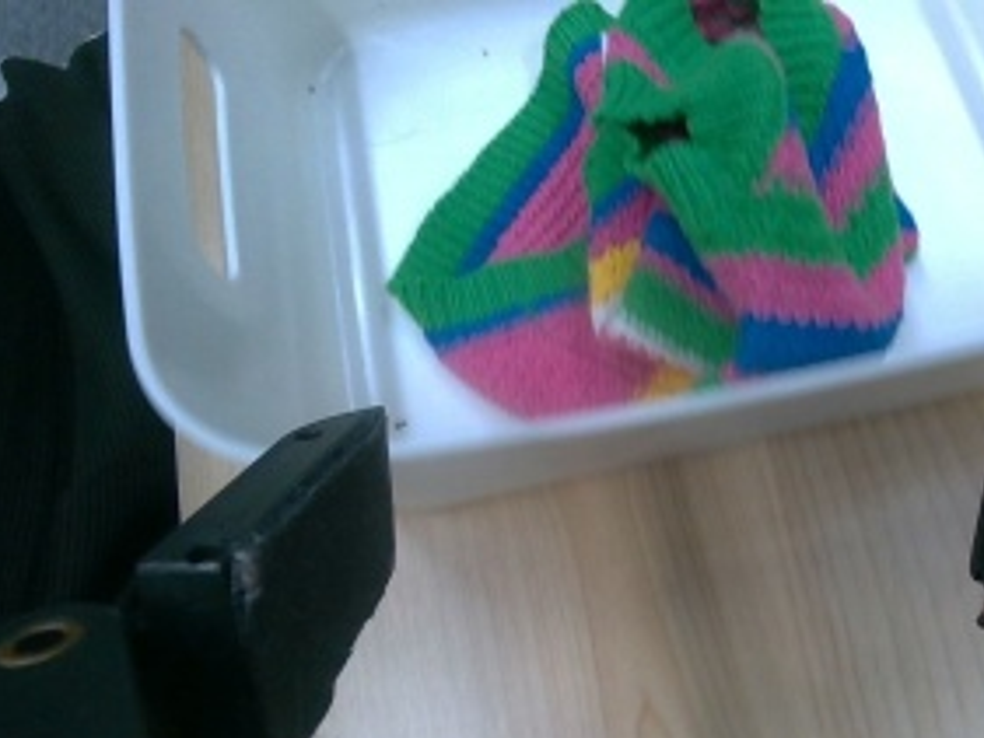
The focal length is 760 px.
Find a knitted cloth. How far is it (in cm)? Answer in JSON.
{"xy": [674, 204], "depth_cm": 17.9}
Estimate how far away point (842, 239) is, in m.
0.206
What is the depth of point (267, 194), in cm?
22.1
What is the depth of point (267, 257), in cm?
21.2
